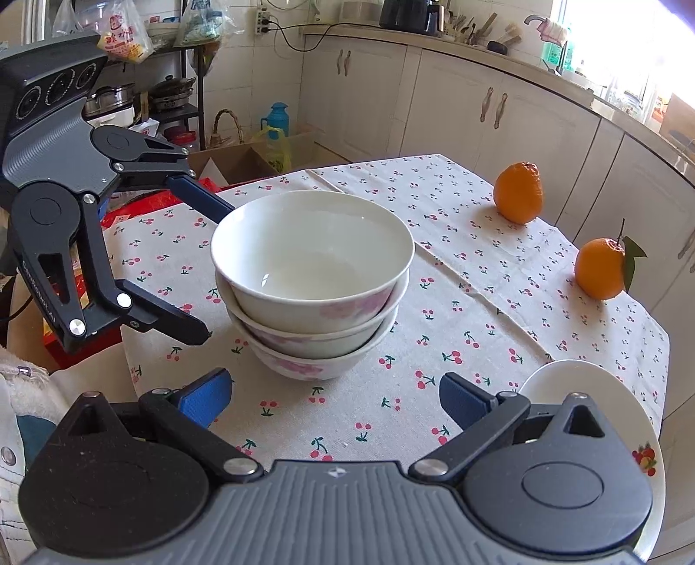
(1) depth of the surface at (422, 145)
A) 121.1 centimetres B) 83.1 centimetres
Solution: A) 121.1 centimetres
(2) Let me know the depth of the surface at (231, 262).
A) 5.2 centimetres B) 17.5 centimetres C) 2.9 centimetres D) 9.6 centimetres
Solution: B) 17.5 centimetres
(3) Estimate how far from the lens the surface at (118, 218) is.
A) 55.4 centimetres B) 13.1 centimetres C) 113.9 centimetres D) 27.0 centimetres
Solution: A) 55.4 centimetres
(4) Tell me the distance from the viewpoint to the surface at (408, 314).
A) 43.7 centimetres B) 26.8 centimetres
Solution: B) 26.8 centimetres
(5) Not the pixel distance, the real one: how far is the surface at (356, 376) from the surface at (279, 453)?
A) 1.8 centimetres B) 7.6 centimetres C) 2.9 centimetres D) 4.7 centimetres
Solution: B) 7.6 centimetres
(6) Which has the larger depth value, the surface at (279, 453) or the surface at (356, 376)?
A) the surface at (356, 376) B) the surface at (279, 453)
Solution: A) the surface at (356, 376)
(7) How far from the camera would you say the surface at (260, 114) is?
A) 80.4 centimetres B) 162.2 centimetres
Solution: B) 162.2 centimetres
